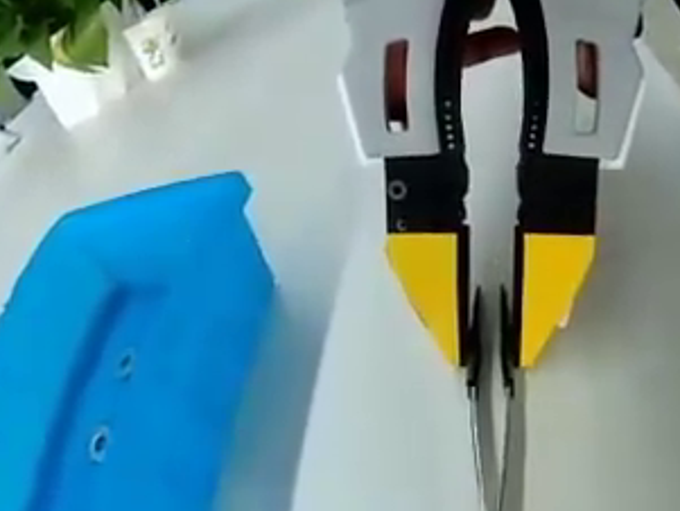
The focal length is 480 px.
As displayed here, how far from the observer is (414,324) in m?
0.172

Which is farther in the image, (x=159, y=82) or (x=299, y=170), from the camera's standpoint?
(x=159, y=82)

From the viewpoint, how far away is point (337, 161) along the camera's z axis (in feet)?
0.877

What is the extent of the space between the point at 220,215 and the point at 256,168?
0.387ft

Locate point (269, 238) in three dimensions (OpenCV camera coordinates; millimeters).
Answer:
(-35, -9, 234)

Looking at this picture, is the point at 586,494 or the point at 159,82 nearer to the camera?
the point at 586,494

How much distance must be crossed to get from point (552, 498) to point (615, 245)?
4.37 inches

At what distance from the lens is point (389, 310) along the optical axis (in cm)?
18.0

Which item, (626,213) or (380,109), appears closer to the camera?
(380,109)

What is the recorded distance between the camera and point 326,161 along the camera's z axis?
0.889 feet

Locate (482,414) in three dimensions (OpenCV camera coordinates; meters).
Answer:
(0.044, 0.050, 0.139)

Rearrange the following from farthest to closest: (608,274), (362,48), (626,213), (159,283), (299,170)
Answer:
(299,170)
(159,283)
(626,213)
(608,274)
(362,48)

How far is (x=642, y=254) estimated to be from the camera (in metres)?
0.166

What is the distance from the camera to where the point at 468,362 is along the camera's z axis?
14.8cm

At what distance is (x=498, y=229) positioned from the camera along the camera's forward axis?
0.196 metres

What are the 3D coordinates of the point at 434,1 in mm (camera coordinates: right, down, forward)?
(20, -71, 117)

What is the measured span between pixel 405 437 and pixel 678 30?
323.3 centimetres

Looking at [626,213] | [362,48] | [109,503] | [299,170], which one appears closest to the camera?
[109,503]

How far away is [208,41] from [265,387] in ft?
1.911

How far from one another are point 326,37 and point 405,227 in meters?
0.394

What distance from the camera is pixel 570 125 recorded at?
11.4 centimetres

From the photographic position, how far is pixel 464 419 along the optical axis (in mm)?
140

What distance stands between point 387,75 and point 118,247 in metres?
0.152
